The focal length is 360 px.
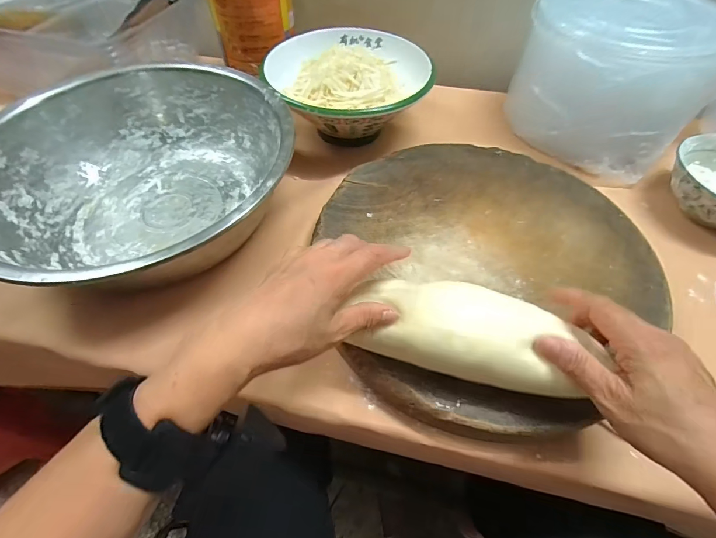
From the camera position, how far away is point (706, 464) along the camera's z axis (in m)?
0.188

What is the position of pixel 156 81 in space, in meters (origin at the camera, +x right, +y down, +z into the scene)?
(-0.270, -0.252, 0.484)

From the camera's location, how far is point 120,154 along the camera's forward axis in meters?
0.509

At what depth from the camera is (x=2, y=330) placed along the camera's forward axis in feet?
1.231

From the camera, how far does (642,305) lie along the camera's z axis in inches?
13.88

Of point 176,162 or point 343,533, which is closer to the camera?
point 176,162

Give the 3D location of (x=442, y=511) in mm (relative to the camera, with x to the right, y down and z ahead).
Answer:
(197, 561, 833)

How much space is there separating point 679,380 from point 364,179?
35.0cm

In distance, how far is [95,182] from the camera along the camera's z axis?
0.486 m

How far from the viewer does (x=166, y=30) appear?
627mm

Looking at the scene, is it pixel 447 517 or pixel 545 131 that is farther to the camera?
pixel 447 517

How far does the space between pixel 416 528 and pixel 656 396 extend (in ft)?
2.725

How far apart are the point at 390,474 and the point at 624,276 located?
0.757m

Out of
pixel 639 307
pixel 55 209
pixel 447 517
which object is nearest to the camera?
pixel 639 307

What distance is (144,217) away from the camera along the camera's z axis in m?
0.460

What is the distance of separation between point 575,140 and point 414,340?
15.62 inches

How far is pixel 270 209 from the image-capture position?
45.6 cm

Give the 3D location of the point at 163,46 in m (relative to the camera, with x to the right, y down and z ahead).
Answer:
(-0.336, -0.383, 0.620)

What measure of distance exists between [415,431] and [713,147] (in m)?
0.547

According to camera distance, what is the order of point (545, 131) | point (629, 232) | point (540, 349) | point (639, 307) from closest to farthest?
point (540, 349) < point (639, 307) < point (629, 232) < point (545, 131)

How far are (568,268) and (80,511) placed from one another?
1.394ft

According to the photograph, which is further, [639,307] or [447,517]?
[447,517]

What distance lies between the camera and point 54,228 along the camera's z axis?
43.4 centimetres
